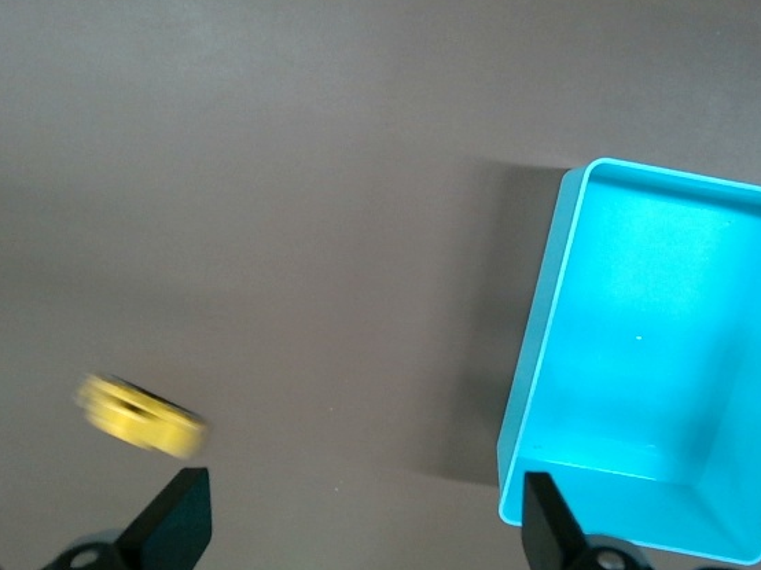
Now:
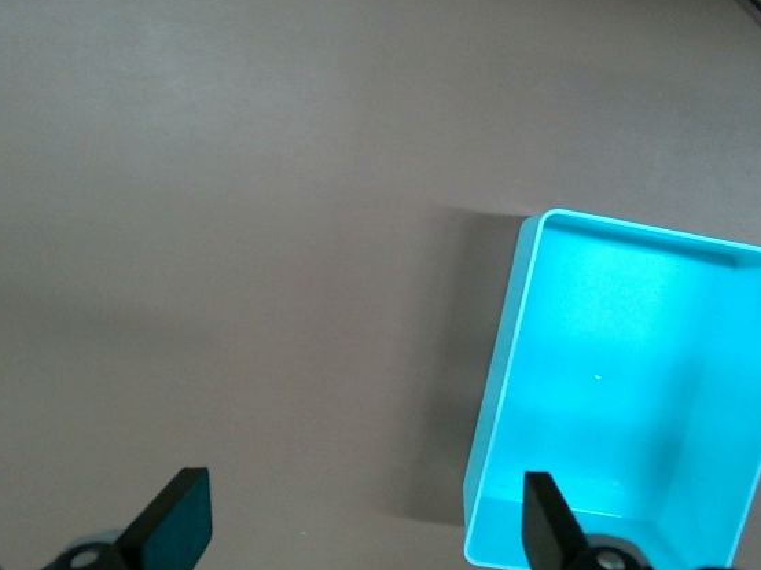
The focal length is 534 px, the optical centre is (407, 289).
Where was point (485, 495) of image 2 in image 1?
[521, 456]
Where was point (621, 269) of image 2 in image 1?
[668, 225]
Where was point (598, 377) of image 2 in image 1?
[639, 337]
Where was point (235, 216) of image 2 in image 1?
[265, 170]
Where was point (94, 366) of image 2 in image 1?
[128, 323]
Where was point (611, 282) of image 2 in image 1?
[657, 238]
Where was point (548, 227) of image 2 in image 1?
[593, 180]
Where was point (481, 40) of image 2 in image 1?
out of view
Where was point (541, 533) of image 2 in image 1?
on the gripper
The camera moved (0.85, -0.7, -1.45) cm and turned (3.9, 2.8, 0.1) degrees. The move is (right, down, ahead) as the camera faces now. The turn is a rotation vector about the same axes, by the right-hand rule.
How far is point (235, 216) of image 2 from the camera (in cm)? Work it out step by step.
Match in image 1: (265, 170)
Lens distortion: small
With the camera's turn undone = (265, 170) rotated by (-3.9, -2.8, -0.1) degrees = (239, 207)
Parallax in y = 207 - 216 = -9 px, too small to triangulate
Estimated depth ≈ 51.6 cm
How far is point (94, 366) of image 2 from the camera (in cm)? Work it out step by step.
Match in image 1: (128, 323)
Lens distortion: small
With the camera's turn undone = (128, 323) rotated by (-3.9, -2.8, -0.1) degrees = (92, 362)
Parallax in y = 362 - 366 = -4 px, too small to triangulate
Estimated depth ≈ 54.1 cm
